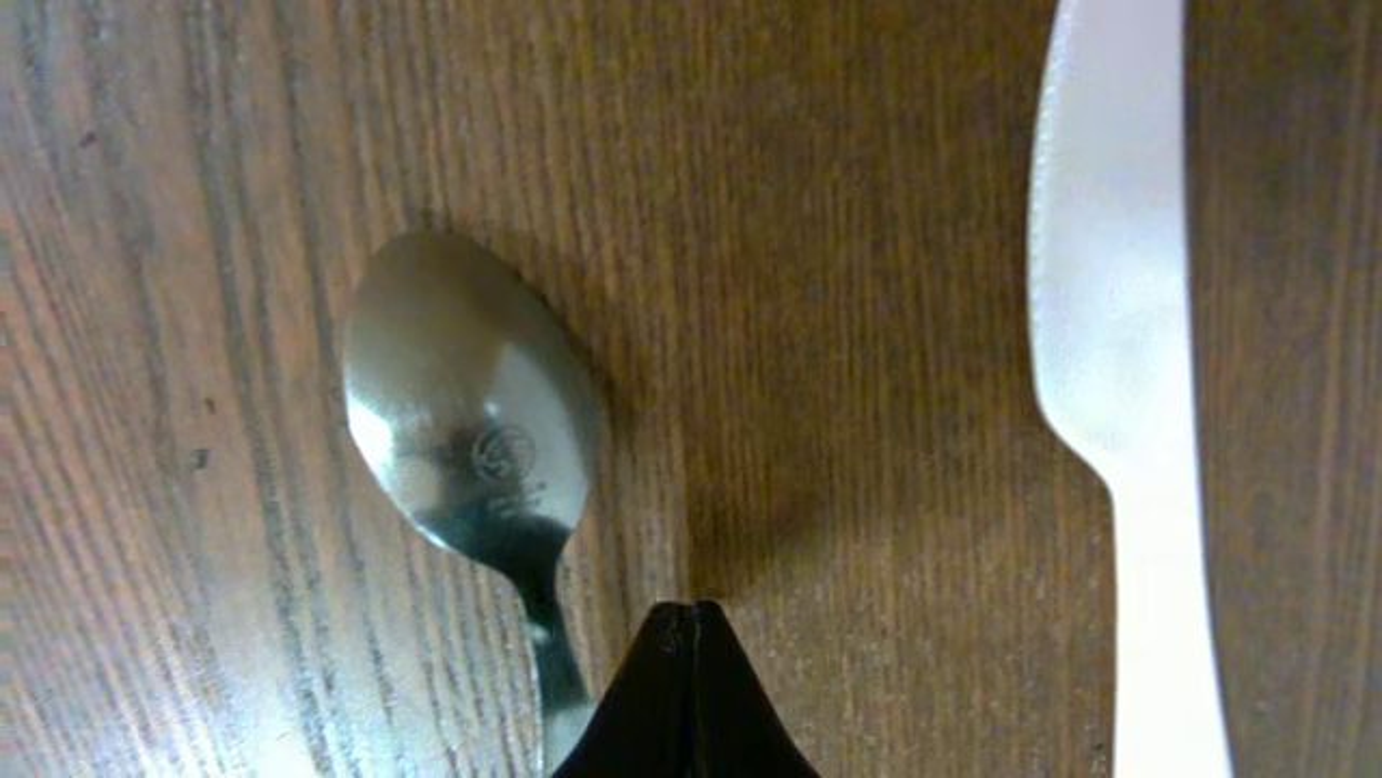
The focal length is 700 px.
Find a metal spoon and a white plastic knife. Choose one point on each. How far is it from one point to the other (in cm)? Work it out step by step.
Metal spoon: pixel (471, 403), depth ~ 9.0 cm
White plastic knife: pixel (1106, 219), depth ~ 9.4 cm
Offset in the image plane ~ 8.8 cm
Depth offset = 9.4 - 9.0 = 0.4 cm
Straight-line distance = sqrt(offset in the image plane**2 + depth offset**2) = sqrt(8.8**2 + 0.4**2) = 8.8 cm
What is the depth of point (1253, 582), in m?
0.115
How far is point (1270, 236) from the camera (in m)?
0.102
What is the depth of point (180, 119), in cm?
8.3
